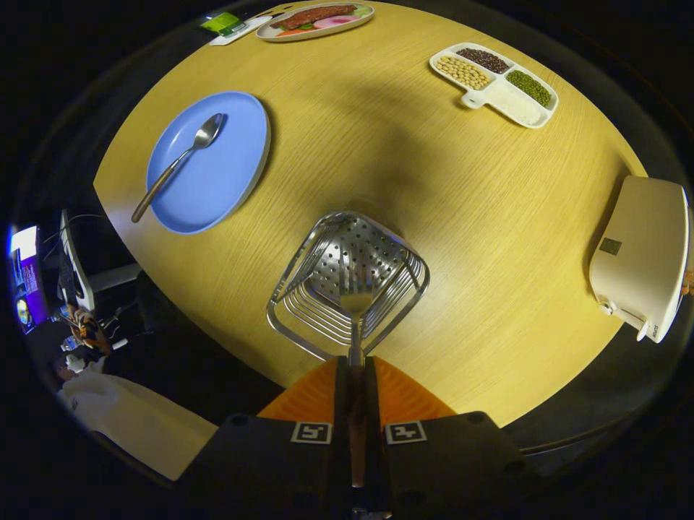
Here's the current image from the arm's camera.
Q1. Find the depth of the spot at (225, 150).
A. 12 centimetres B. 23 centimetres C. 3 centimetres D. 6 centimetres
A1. B

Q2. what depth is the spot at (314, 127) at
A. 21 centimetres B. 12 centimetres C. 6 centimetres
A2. A

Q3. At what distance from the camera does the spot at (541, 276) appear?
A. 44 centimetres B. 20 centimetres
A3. B

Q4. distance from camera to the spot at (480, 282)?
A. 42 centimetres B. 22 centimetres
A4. B

